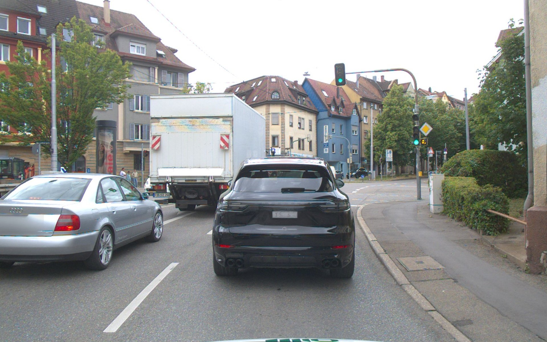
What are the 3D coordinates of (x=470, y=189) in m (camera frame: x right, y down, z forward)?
(4.16, 0.43, 9.94)

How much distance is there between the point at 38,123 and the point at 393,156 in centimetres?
4666

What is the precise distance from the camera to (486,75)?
54.0 ft

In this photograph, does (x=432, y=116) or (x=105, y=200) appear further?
(x=432, y=116)

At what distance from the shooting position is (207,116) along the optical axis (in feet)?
44.1

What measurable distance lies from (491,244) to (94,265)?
6.50 m

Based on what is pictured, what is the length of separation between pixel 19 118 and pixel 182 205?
57.2 ft

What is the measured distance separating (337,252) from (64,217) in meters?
3.61

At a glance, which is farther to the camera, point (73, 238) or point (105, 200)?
point (105, 200)

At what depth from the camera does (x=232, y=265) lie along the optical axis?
5.78m

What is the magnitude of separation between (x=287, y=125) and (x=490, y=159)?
54996 mm

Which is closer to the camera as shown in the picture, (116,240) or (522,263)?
(522,263)

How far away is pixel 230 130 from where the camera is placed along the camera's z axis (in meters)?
13.3

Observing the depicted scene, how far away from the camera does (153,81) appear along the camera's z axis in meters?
54.8

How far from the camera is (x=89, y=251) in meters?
6.34

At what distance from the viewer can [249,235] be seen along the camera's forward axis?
5714 mm

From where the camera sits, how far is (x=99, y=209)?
6757mm

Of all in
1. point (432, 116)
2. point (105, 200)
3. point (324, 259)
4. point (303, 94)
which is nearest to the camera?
point (324, 259)

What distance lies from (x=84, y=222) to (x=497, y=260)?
6.00 m

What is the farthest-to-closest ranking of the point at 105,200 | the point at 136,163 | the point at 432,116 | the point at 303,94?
the point at 303,94 > the point at 432,116 > the point at 136,163 > the point at 105,200

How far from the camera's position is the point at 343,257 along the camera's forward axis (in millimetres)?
5777

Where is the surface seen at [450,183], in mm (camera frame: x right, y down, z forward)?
(4291, 363, 11410)

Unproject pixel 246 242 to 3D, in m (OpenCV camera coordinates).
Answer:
(-0.40, 0.88, 5.70)
